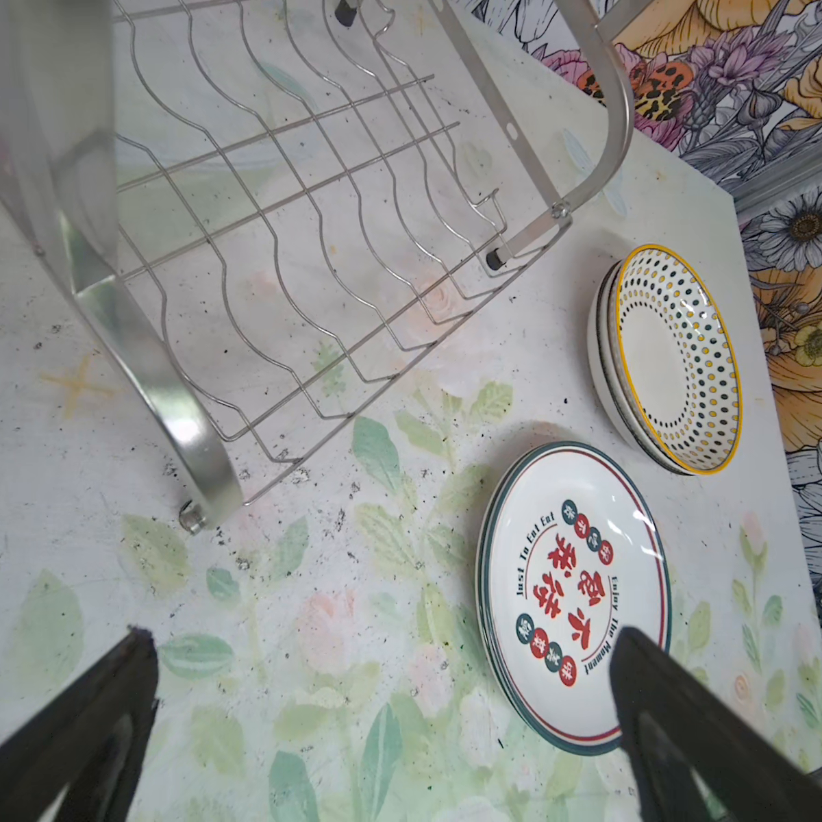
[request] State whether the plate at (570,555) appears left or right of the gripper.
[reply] right
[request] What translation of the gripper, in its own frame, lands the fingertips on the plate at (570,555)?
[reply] 142mm to the right, 178mm down, 208mm forward
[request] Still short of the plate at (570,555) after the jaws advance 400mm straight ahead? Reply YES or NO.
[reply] NO
